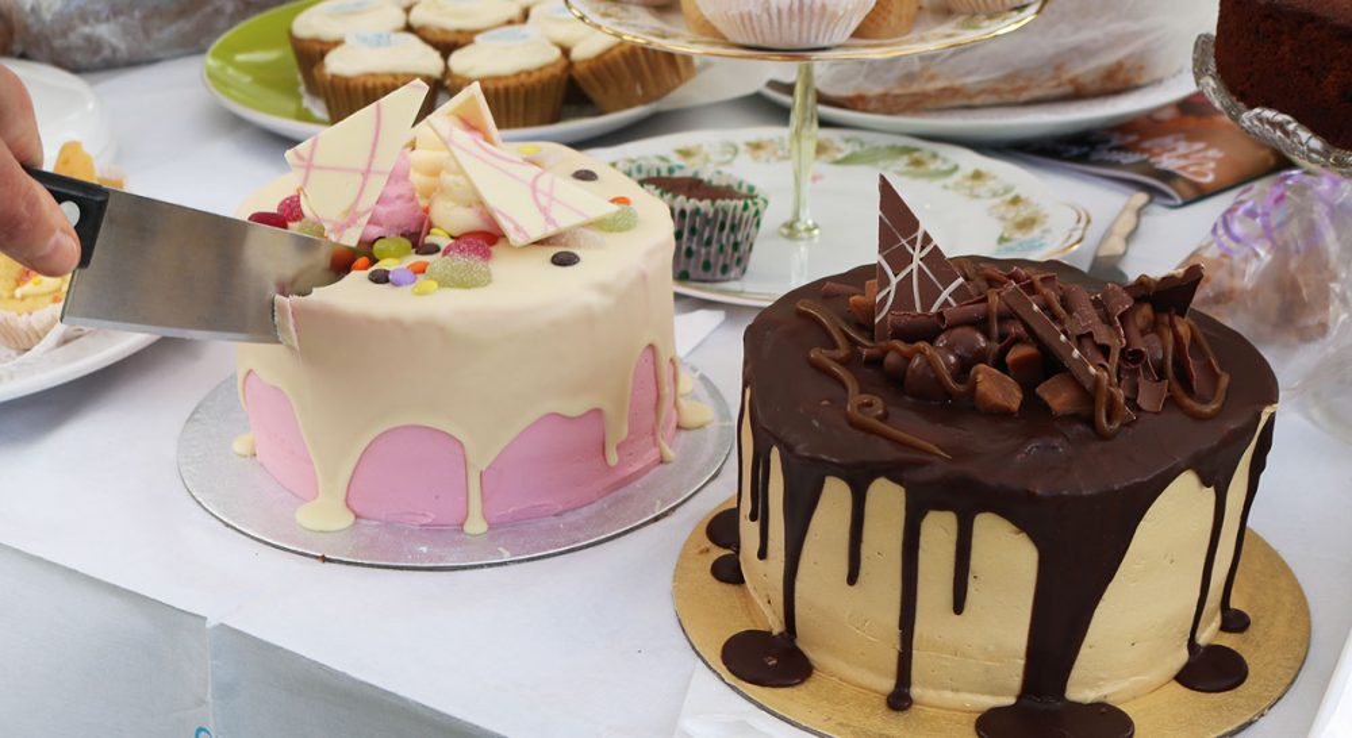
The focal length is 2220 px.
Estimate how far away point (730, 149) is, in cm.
122.1
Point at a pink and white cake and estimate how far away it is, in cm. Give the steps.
Location: (464, 326)
Edges: (245, 407), (671, 249)
Apparent span = sqrt((671 - 245)^2 + (407 - 249)^2) = 454 px
Real span: about 18.1 cm
Distance = focal length * real span / apparent span = 2220 * 18.1 / 454 = 88.5 cm
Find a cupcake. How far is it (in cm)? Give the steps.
Location: (705, 216)
Edges: (652, 160), (746, 265)
Apparent span = sqrt((746 - 652)^2 + (265 - 160)^2) = 141 px
Real span: about 6.7 cm
Distance = focal length * real span / apparent span = 2220 * 6.7 / 141 = 105.5 cm
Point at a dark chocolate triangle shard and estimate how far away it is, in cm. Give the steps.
Location: (910, 265)
Edges: (884, 176), (924, 311)
Apparent span = sqrt((924 - 884)^2 + (311 - 176)^2) = 141 px
Real span: about 5.1 cm
Distance = focal length * real span / apparent span = 2220 * 5.1 / 141 = 80.3 cm
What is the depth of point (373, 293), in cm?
85.0
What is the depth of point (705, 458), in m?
0.928
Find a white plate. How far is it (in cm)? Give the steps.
Location: (849, 202)
Edges: (590, 153), (1089, 218)
Apparent span = sqrt((1089 - 590)^2 + (218 - 153)^2) = 503 px
Real span: about 26.2 cm
Distance = focal length * real span / apparent span = 2220 * 26.2 / 503 = 115.6 cm
